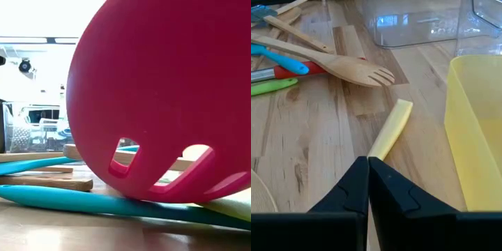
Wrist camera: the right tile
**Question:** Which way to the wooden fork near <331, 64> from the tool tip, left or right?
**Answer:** Left

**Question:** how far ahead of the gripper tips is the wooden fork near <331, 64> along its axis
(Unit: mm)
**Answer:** 204 mm

